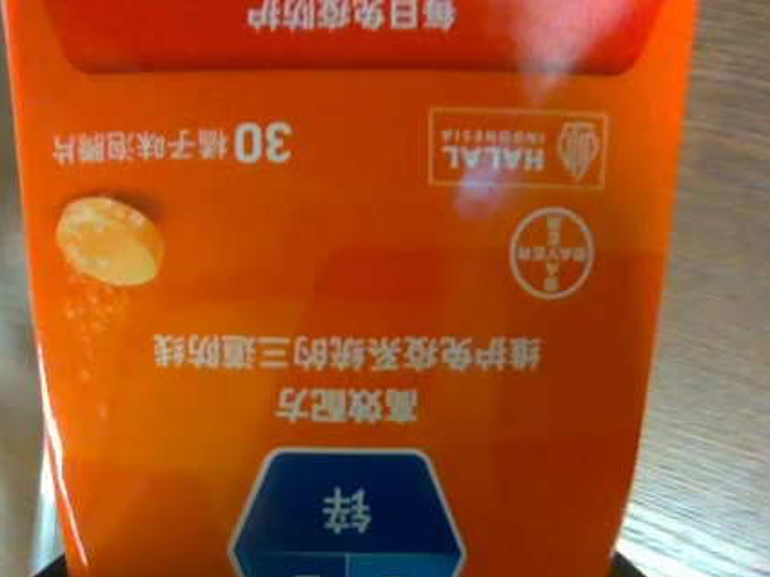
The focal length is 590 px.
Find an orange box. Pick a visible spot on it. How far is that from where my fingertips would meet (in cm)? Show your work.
Where the fingertips would meet: pixel (307, 541), depth ~ 9.5 cm
Orange box: pixel (347, 200), depth ~ 5.6 cm
Forward = object depth - fingertip depth = 5.6 - 9.5 = -3.9 cm
Right of the fingertips ~ 0.4 cm
Down from the fingertips ~ -4.7 cm
Distance = sqrt(forward**2 + right**2 + down**2) = sqrt((-3.9)**2 + 0.4**2 + (-4.7)**2) = 6.1 cm
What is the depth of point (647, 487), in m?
0.254
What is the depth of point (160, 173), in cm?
5.6
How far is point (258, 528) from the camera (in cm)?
6.1
